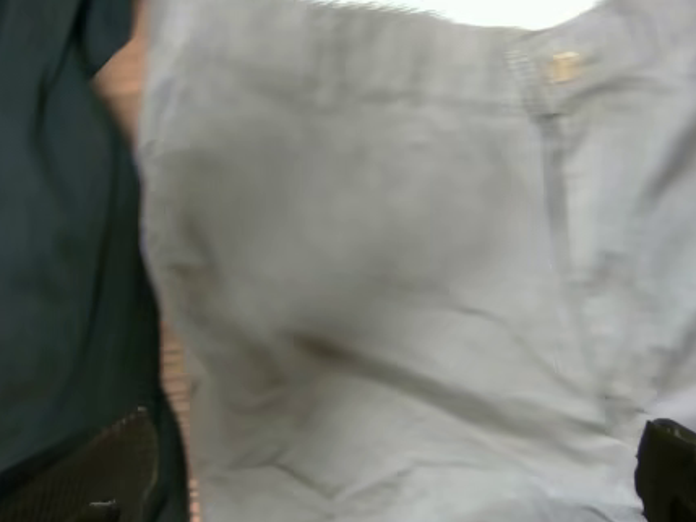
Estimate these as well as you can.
<question>What's the z-distance of point <73, 469> from the camera?</question>
<answer>Roughly 7.7cm.</answer>
<question>how far is point <86, 467> from point <109, 169> in real life</question>
<answer>That's roughly 21.3cm.</answer>
<question>What is the depth value of point <86, 467>?</question>
<answer>Close to 8.0cm.</answer>
<question>Is the camera more than 10cm away from point <477, 140>? (Y/N)</question>
<answer>Y.</answer>
